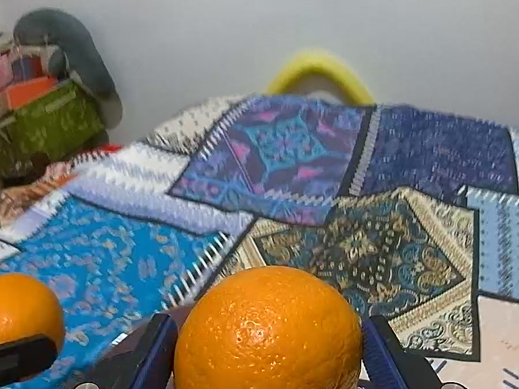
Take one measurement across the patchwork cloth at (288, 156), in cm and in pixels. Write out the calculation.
Actual span ≈ 19.2 cm
Edges: (205, 140), (347, 169)
Span in pixels = √((347 - 205)² + (169 - 140)²) = 145 px
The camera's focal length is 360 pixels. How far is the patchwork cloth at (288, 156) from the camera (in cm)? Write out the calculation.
Distance from the camera = focal length × actual span / span in pixels = 360 × 19.2 / 145 = 47.7 cm
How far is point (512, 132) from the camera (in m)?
0.388
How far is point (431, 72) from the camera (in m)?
1.008
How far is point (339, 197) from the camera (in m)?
0.391
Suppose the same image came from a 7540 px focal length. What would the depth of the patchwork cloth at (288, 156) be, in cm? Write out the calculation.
Distance from the camera = focal length × actual span / span in pixels = 7540 × 19.2 / 145 = 998.4 cm
